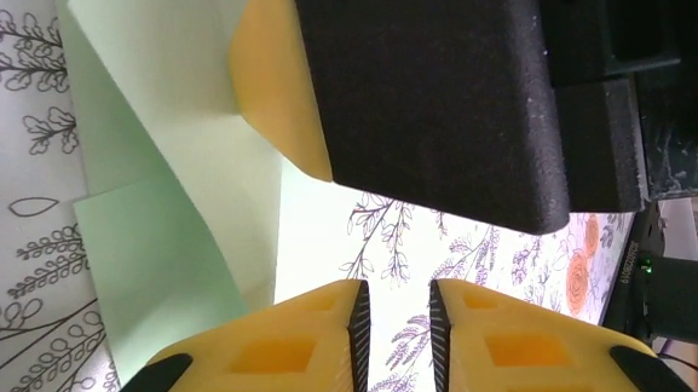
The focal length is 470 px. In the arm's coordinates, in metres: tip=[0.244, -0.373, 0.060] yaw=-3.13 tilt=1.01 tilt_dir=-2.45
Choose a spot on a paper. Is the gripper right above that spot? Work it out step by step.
Paper: pixel (157, 301)
Spot straight below the gripper: (271, 274)
Error right in the image ≈ -0.027 m
Error up in the image ≈ -0.002 m
Image right, in the arm's axes = (cos(yaw), sin(yaw)) = (cos(-3.13), sin(-3.13)) = (-1.000, -0.012)
Image up, in the arm's axes = (-sin(yaw), cos(yaw)) = (0.012, -1.000)
Move = error right * image right + error up * image up = -0.027 * (-1.000, -0.012) + (-0.002) * (0.012, -1.000) = (0.027, 0.002) m
Goal = tip + move = (0.244, -0.373) + (0.027, 0.002) = (0.271, -0.371) m
Length of the move = sqrt(0.027^2 + 0.002^2) = 0.027 m
Lined up (within 0.02 m)? 0.027 >= 0.02, so no
